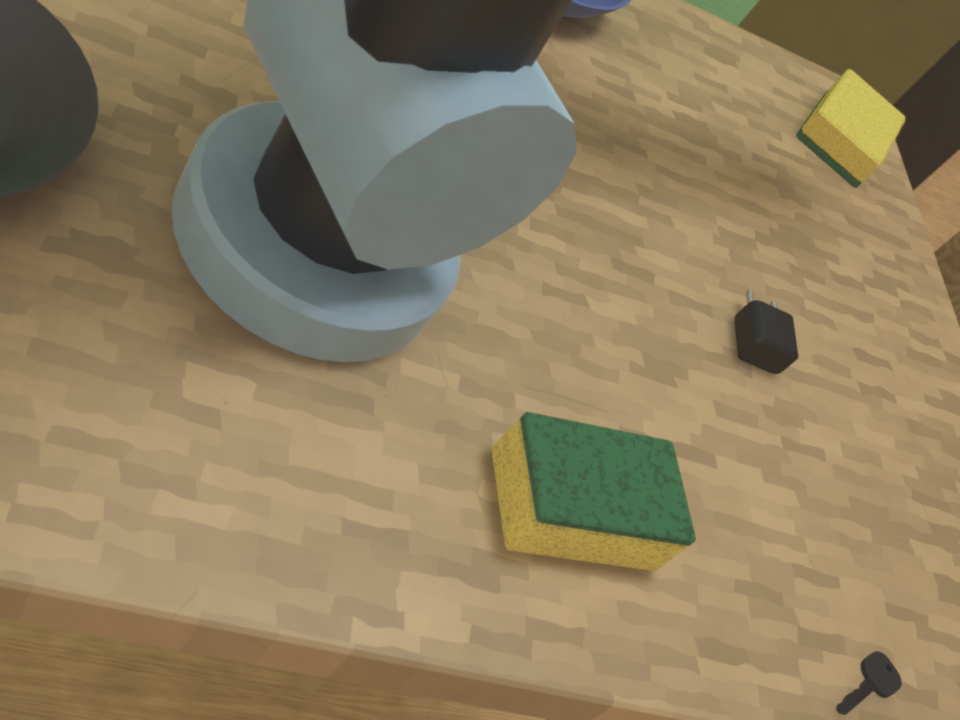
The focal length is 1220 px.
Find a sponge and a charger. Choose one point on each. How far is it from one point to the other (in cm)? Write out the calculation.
Sponge: pixel (590, 493), depth: about 57.0 cm
Charger: pixel (765, 335), depth: about 73.1 cm
Gap in the image plane: about 14.2 cm
Depth gap = 73.1 - 57.0 = 16.1 cm
Total distance = sqrt(gap in the image plane^2 + depth gap^2) = sqrt(14.2^2 + 16.1^2) = 21.5 cm
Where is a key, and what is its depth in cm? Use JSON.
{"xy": [874, 680], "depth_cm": 64.0}
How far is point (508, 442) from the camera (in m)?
0.588
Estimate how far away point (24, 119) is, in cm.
56.8
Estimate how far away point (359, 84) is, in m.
0.484
